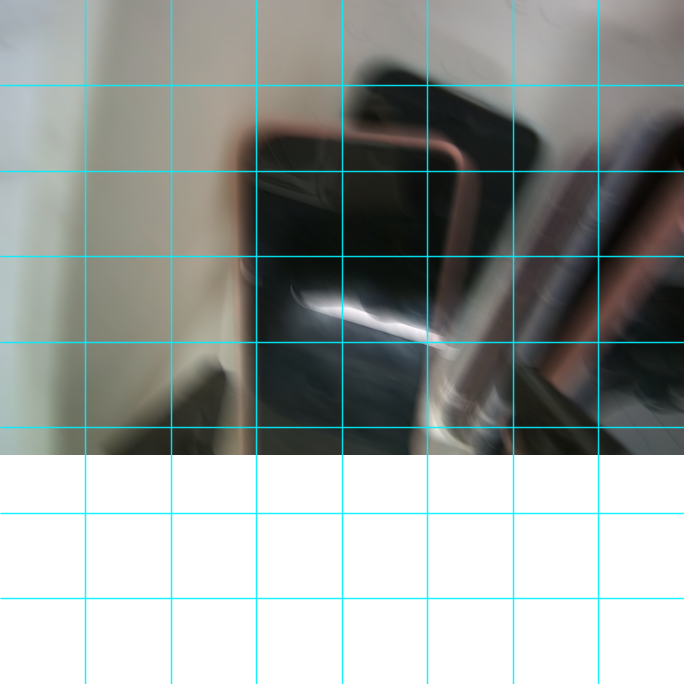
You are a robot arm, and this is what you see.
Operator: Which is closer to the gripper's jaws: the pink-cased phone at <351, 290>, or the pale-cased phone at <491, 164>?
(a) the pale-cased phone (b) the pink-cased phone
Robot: b
